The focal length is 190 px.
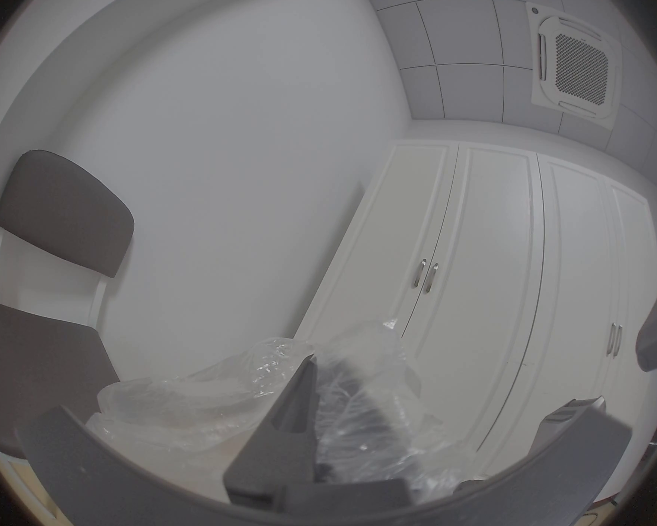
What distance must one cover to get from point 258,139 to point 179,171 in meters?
0.320

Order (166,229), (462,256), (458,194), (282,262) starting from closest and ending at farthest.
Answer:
(166,229)
(462,256)
(458,194)
(282,262)

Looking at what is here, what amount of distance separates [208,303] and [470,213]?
1.078 meters

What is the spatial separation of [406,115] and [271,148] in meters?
1.697

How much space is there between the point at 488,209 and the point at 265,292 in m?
1.020

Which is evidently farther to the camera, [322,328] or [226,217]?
[322,328]

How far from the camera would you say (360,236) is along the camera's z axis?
0.841 metres

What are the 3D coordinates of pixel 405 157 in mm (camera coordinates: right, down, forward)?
(406, -551, 888)

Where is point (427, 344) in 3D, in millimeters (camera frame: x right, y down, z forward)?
(319, 264, 556)

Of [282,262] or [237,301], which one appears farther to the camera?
[282,262]

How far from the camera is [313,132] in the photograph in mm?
815

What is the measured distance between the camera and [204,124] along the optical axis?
0.461 metres

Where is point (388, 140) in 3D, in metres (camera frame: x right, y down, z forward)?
(0.498, -1.008, 1.383)

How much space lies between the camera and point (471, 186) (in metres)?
0.667

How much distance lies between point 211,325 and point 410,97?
250.9 cm

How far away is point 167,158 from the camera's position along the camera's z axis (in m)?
0.413

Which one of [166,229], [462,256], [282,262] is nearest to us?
[166,229]

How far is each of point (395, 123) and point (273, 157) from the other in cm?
136.4

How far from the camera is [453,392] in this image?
0.459 meters

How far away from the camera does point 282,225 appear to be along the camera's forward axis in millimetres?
846

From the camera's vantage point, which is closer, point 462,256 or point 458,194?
point 462,256

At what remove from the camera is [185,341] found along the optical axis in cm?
60.8

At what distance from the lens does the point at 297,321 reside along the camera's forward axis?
113.3 centimetres
